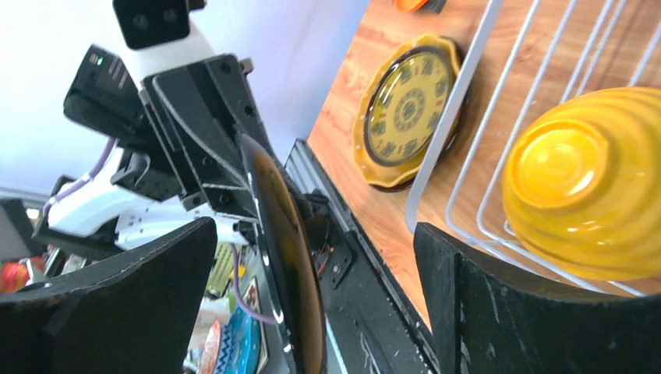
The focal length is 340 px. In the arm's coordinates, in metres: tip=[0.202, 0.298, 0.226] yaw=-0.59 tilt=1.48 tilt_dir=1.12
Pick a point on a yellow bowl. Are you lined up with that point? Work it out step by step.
Yellow bowl: at (581, 174)
Spot straight below the gripper: (564, 285)
Gap right in the picture ≈ 0.062 m
Gap up in the picture ≈ 0.038 m
Picture right, in the arm's axes = (cos(yaw), sin(yaw)) = (cos(-0.59), sin(-0.59)) = (0.831, -0.556)
Picture up, in the arm's axes = (-sin(yaw), cos(yaw)) = (0.556, 0.831)
Move = gap right × picture right + gap up × picture up = 0.062 × (0.831, -0.556) + 0.038 × (0.556, 0.831) = (0.073, -0.003) m
Target = tip + move = (0.202, 0.298) + (0.073, -0.003) = (0.275, 0.295) m
Distance to move = √(0.073² + (-0.003)²) = 0.073 m
Lined up (within 0.02 m)? 0.073 ≥ 0.02, so no
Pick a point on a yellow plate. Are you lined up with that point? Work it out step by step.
Yellow plate: at (404, 97)
Spot straight below the gripper: (564, 285)
Gap right in the picture ≈ -0.093 m
Gap up in the picture ≈ 0.254 m
Picture right, in the arm's axes = (cos(yaw), sin(yaw)) = (cos(-0.59), sin(-0.59)) = (0.831, -0.556)
Picture up, in the arm's axes = (-sin(yaw), cos(yaw)) = (0.556, 0.831)
Move = gap right × picture right + gap up × picture up = -0.093 × (0.831, -0.556) + 0.254 × (0.556, 0.831) = (0.064, 0.263) m
Target = tip + move = (0.202, 0.298) + (0.064, 0.263) = (0.266, 0.561) m
Distance to move = √(0.064² + 0.263²) = 0.271 m
Lined up (within 0.02 m)? 0.271 ≥ 0.02, so no
